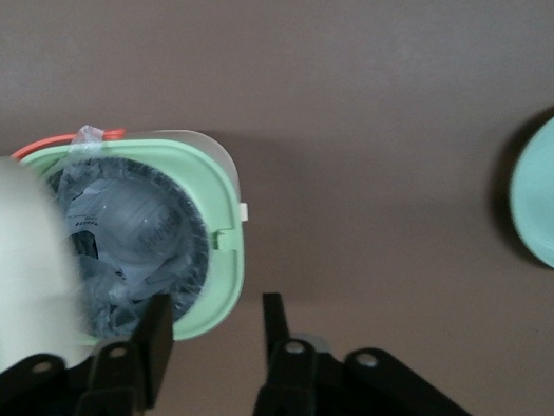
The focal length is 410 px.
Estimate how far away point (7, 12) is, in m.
0.44
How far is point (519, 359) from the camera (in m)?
0.49
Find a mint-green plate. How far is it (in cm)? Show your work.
Pixel: (543, 184)
Edges: (543, 125), (543, 261)
Apparent span = 261 - 125 = 136 px
Real span: about 15.4 cm
Depth = focal length * real span / apparent span = 410 * 15.4 / 136 = 46.4 cm
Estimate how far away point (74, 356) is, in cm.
22.2
